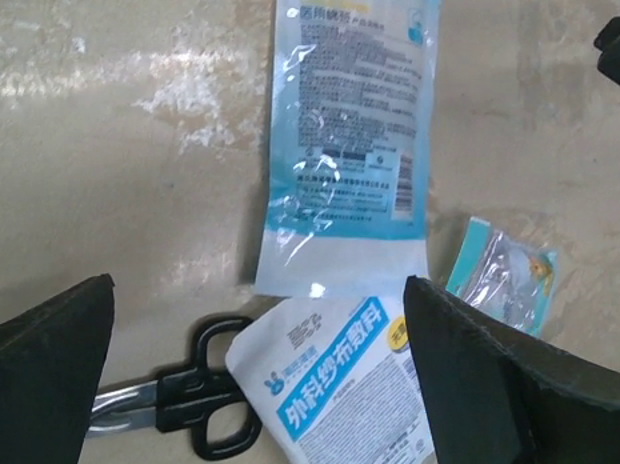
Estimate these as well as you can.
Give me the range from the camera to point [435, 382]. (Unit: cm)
approximately 12.3 cm
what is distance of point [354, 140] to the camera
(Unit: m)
approximately 0.228 m
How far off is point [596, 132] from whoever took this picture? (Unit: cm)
approximately 36.5 cm
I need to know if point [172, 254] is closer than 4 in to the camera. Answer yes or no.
no
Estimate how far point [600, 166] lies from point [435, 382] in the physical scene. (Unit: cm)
approximately 31.7 cm
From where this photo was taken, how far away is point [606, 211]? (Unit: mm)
approximately 383 mm
